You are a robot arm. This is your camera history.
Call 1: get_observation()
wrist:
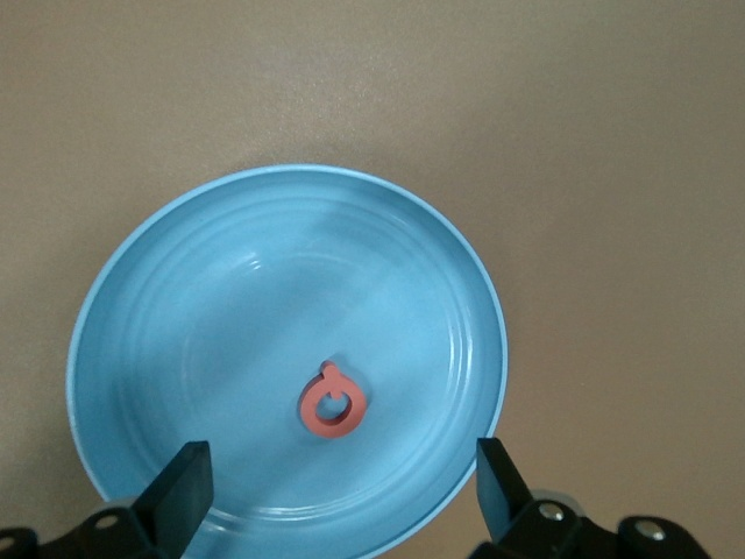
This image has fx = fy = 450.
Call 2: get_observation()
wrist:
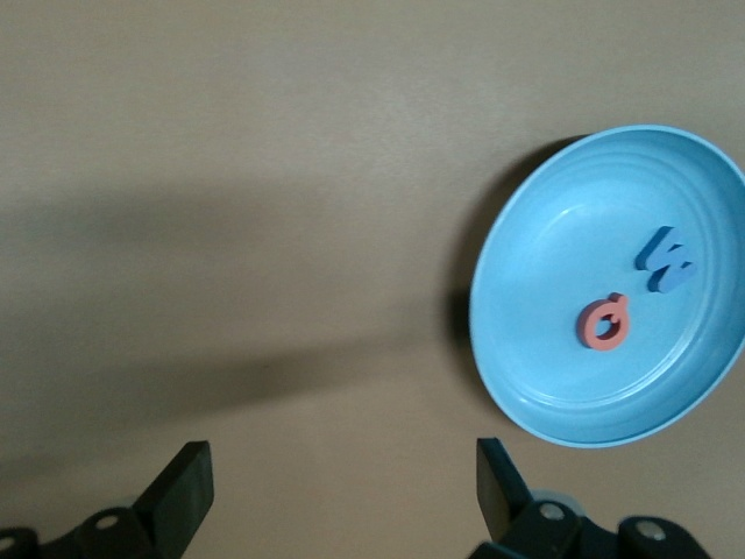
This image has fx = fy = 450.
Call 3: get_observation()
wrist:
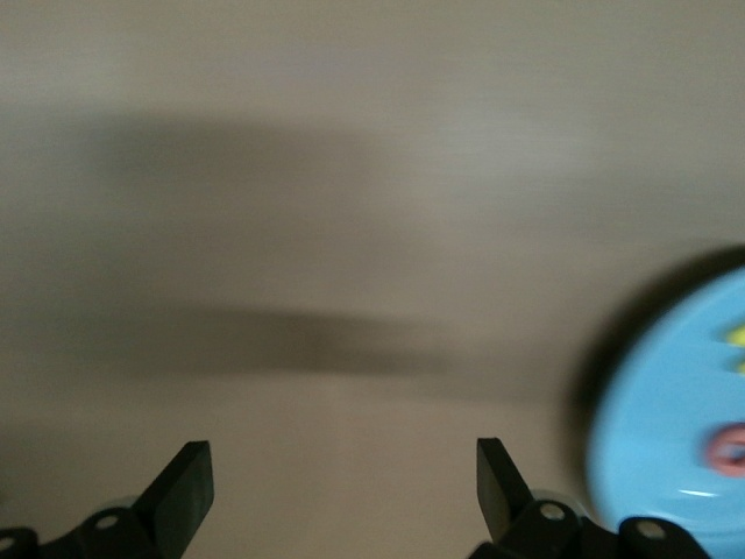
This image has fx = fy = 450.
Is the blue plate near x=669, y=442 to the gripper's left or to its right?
right
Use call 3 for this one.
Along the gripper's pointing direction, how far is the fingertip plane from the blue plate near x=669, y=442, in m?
0.090 m
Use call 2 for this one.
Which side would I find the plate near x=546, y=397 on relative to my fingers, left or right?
right
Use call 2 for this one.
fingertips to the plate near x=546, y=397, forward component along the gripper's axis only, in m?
0.127 m
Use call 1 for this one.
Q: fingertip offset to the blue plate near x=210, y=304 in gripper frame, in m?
0.066 m left, 0.043 m up, 0.053 m forward
